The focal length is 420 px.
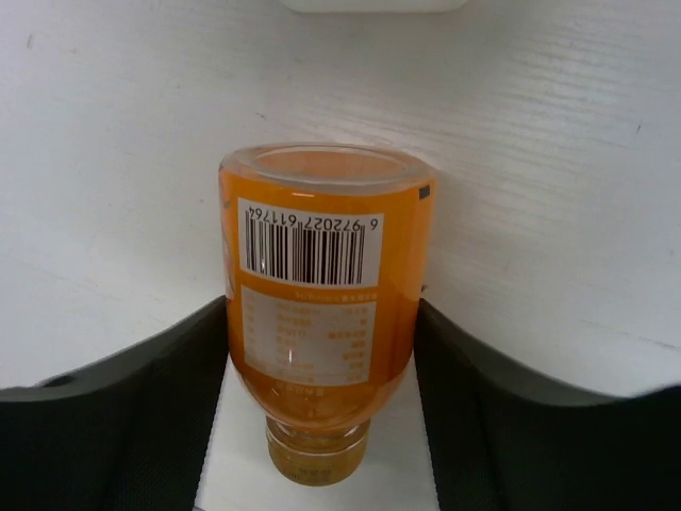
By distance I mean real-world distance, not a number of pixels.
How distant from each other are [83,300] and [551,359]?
21.5 cm

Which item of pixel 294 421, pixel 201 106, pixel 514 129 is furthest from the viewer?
pixel 201 106

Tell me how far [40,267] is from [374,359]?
0.619 ft

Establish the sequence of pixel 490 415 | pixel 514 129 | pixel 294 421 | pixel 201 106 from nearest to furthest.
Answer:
pixel 490 415 < pixel 294 421 < pixel 514 129 < pixel 201 106

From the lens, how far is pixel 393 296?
0.110 metres

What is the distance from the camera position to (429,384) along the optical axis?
0.395 ft

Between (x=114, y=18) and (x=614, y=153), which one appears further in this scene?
(x=114, y=18)

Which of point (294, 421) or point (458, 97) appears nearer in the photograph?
point (294, 421)

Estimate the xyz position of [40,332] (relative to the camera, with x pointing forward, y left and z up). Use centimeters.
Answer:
(21.7, 15.8, -3.7)

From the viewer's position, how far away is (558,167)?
0.145 m

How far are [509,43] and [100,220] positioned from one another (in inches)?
7.41

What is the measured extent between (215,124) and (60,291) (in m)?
0.121

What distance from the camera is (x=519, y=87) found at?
144 mm

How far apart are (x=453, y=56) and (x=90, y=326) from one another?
0.205 m

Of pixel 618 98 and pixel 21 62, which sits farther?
pixel 21 62

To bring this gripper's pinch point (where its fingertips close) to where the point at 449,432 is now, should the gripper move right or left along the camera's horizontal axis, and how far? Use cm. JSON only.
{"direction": "right", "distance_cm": 3.2}

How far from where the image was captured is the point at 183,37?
0.558 ft

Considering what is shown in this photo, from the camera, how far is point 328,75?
0.158 metres

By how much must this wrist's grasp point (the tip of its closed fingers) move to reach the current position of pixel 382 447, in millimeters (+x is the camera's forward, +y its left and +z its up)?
(30, -24, -64)

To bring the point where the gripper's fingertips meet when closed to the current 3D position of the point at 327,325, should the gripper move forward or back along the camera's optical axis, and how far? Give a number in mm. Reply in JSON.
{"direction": "back", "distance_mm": 44}

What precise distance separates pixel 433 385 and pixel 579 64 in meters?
0.117

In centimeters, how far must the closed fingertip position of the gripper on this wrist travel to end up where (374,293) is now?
4.7

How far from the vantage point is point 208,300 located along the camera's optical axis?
18.8 centimetres

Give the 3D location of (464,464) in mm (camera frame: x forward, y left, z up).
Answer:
(88, -26, -43)

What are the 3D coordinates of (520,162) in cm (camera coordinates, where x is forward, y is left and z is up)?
(14.8, -6.4, 3.6)

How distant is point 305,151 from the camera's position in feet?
0.479

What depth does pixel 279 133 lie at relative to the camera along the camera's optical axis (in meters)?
0.167
